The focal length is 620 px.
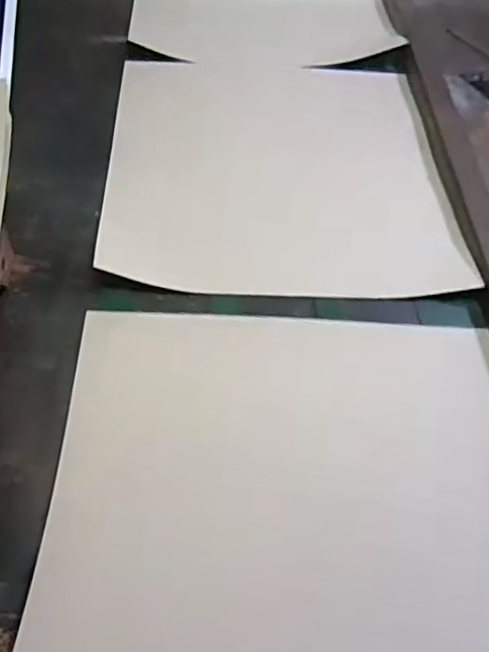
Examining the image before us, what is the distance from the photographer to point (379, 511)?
2.393ft

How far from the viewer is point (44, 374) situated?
0.644m

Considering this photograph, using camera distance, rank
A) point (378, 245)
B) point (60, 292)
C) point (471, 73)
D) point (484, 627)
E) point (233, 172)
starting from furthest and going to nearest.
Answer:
point (471, 73) > point (233, 172) > point (378, 245) > point (60, 292) > point (484, 627)

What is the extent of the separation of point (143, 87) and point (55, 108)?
0.146m

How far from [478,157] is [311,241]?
0.861 ft

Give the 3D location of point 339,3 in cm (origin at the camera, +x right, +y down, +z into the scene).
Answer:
(17.4, -58.6, 109.9)

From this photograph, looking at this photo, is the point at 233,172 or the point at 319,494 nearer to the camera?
the point at 319,494

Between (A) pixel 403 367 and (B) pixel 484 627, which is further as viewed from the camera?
(A) pixel 403 367

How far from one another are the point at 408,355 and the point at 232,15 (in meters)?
0.702

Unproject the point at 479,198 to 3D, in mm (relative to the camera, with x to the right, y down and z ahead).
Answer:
(296, -162, 793)

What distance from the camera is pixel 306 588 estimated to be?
729mm

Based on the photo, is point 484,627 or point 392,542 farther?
point 392,542

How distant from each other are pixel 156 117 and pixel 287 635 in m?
0.689

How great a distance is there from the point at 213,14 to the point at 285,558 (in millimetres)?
877

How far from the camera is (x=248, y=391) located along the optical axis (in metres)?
0.759

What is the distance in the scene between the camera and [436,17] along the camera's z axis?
1.050 m

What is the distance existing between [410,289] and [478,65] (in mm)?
513

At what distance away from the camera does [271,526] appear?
2.463ft

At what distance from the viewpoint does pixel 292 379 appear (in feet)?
2.497

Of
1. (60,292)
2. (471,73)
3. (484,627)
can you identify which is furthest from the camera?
(471,73)

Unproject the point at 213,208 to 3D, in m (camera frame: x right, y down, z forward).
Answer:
(-0.042, -0.158, 0.827)

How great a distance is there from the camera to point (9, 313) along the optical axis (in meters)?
0.670

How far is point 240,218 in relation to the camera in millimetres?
825
